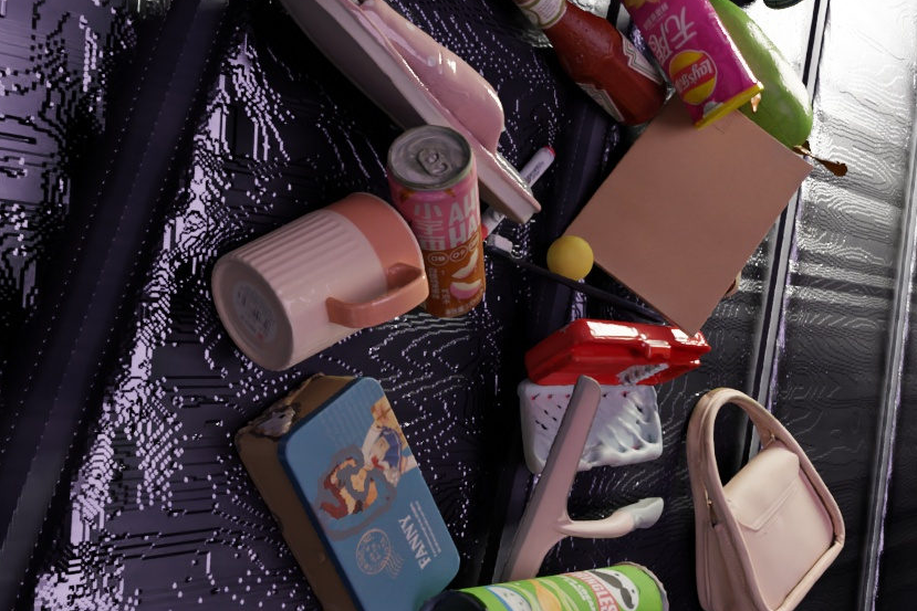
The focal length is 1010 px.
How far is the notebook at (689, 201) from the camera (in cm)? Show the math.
Edge pixels: (750, 120), (625, 287)
Real size ~ 19.1 cm
Apparent size = sqrt((750 - 625)**2 + (287 - 120)**2) = 209 px
Distance from the camera = focal length * real size / apparent size = 1010 * 19.1 / 209 = 92.3 cm
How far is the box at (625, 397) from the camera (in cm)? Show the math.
Edge pixels: (527, 352), (707, 352)
Real size ~ 15.8 cm
Apparent size = 707 - 527 = 180 px
Distance from the camera = focal length * real size / apparent size = 1010 * 15.8 / 180 = 88.7 cm
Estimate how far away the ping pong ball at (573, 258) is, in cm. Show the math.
Edge pixels: (546, 259), (594, 259)
Real size ~ 4.2 cm
Apparent size = 594 - 546 = 48 px
Distance from the camera = focal length * real size / apparent size = 1010 * 4.2 / 48 = 88.4 cm
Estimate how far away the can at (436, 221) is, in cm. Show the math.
Edge pixels: (421, 125), (462, 315)
Real size ~ 13.4 cm
Apparent size = sqrt((462 - 421)**2 + (315 - 125)**2) = 194 px
Distance from the camera = focal length * real size / apparent size = 1010 * 13.4 / 194 = 69.8 cm
